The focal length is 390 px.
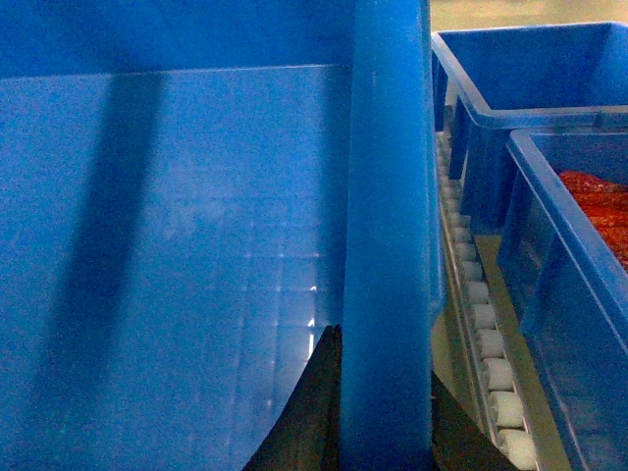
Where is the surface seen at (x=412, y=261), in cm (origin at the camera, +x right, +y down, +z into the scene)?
(1.7, 0.3, 7.4)

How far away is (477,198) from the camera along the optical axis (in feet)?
1.627

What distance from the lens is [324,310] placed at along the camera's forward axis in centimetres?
24.7

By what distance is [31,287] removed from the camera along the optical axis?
0.258 metres

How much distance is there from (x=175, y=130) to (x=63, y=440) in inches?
8.22

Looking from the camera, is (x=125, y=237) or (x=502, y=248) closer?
(x=125, y=237)

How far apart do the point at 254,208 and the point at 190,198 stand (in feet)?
0.147

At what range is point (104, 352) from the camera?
9.30 inches

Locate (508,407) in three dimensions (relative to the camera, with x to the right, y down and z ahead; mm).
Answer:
(177, 155, 368)

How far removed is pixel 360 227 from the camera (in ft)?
0.256

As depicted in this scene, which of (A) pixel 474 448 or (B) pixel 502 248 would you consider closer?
(A) pixel 474 448

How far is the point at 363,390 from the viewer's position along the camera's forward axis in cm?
7.0

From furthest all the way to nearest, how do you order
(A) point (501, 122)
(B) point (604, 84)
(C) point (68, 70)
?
1. (B) point (604, 84)
2. (A) point (501, 122)
3. (C) point (68, 70)

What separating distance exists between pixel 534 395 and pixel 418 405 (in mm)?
373

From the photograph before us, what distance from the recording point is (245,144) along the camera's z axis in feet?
0.908

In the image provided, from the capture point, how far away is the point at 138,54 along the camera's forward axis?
29.7 cm

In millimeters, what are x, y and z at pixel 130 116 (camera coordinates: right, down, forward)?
(-145, -97, 297)

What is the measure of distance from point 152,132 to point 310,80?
0.404 ft

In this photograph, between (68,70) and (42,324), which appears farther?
(68,70)

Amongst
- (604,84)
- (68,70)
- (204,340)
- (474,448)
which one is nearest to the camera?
(474,448)

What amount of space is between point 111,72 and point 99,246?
147 mm

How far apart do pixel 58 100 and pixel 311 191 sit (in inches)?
8.59

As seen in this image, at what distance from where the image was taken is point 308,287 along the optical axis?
0.245 m
